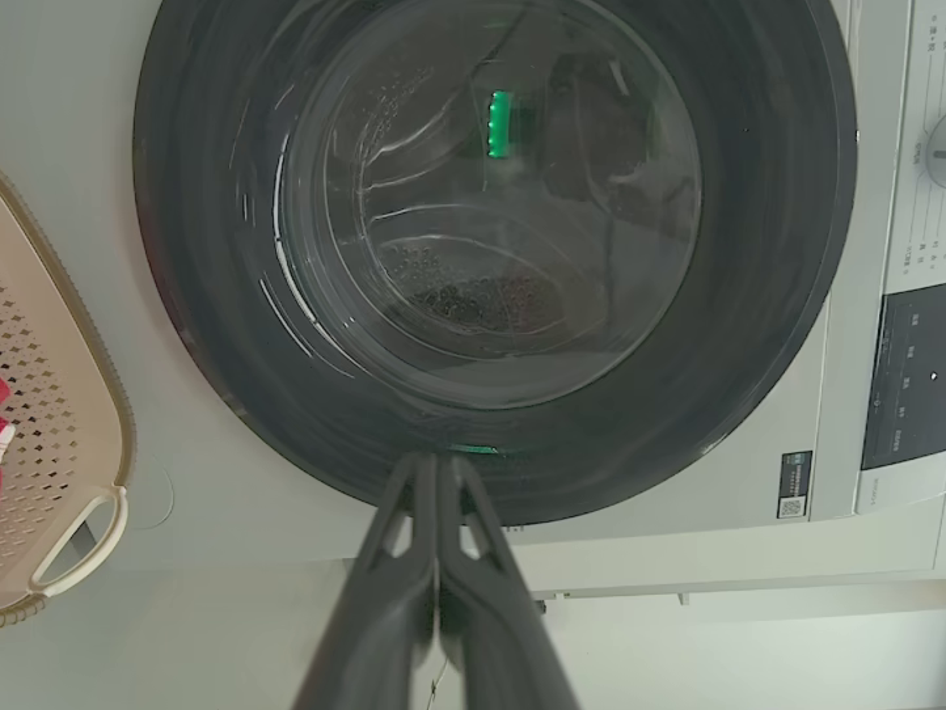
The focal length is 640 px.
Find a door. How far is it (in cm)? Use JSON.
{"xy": [484, 208], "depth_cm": 48.3}
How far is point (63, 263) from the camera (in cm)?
47.6
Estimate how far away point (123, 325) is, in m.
0.499
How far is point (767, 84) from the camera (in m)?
0.374
